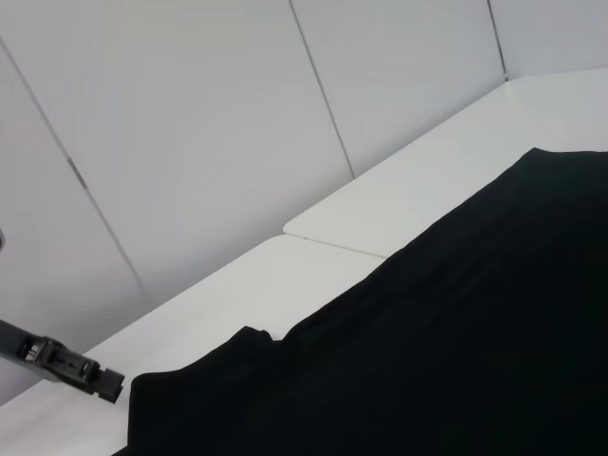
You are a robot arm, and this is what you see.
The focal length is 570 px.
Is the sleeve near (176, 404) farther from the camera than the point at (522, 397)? yes
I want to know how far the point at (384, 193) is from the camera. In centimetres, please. 85.3 centimeters
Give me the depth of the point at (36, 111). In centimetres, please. 74.4 centimeters
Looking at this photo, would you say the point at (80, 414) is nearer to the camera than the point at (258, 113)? yes
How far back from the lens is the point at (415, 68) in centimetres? 100.8 centimeters
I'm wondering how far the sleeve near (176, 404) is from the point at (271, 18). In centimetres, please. 57.6 centimeters
